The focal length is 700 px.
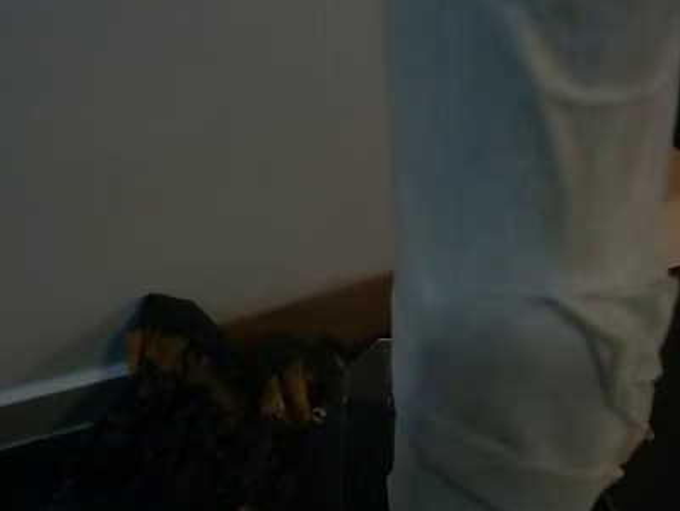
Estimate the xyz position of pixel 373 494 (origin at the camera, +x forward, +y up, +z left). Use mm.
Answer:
(68, -24, -3)

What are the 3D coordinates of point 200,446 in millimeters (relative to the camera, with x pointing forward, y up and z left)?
(534, -148, 109)

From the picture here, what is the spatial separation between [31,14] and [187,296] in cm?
29.7

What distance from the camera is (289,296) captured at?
2.329 feet

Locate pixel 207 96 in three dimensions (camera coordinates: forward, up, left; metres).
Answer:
(0.496, 0.110, 0.093)

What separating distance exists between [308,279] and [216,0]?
1.038ft

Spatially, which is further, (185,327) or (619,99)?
(185,327)

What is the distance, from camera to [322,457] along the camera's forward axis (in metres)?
0.072

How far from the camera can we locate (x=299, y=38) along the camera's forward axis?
1.601ft

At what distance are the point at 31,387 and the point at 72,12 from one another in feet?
1.260

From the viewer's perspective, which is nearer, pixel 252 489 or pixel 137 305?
pixel 252 489

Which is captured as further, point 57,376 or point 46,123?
point 57,376

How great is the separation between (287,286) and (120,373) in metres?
0.184

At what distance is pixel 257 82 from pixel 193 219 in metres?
0.136

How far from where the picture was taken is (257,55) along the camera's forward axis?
0.486 meters

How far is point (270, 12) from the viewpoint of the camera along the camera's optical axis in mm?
466

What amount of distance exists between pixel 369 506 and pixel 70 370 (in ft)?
2.156

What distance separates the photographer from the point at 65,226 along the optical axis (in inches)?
21.07

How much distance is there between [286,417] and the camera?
55.9cm

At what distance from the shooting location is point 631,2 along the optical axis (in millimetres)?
45

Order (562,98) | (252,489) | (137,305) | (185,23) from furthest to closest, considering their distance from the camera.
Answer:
(137,305) → (252,489) → (185,23) → (562,98)

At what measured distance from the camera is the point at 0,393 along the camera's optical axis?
2.142 ft

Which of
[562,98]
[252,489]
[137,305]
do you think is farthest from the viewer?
[137,305]
